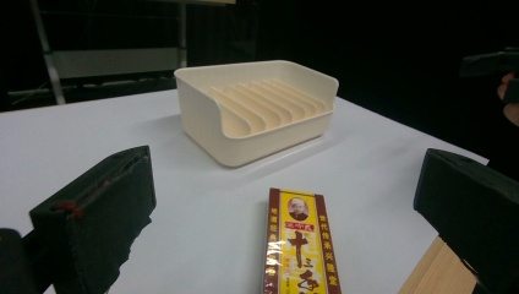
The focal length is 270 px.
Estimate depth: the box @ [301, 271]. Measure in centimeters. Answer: 20.5 cm
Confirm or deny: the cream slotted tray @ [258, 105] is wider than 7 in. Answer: Yes
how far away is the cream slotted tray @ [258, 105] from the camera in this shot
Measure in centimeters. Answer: 38.2 cm
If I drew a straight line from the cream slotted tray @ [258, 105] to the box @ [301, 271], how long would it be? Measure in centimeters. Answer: 23.8 cm
